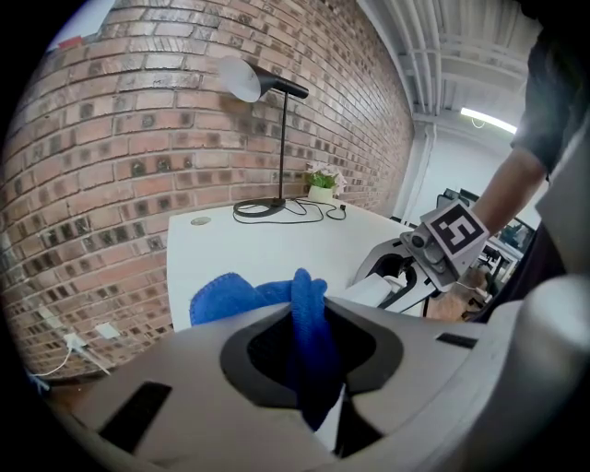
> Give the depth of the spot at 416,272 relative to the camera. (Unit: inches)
About 6.0 in
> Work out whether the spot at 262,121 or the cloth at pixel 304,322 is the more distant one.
The spot at 262,121
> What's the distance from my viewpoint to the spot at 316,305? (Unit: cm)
About 9.2 cm
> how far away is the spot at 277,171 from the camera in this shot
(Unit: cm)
About 56.2 cm
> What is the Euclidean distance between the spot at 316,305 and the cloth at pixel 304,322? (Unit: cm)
About 1.5 cm
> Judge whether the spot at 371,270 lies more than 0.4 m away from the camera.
No
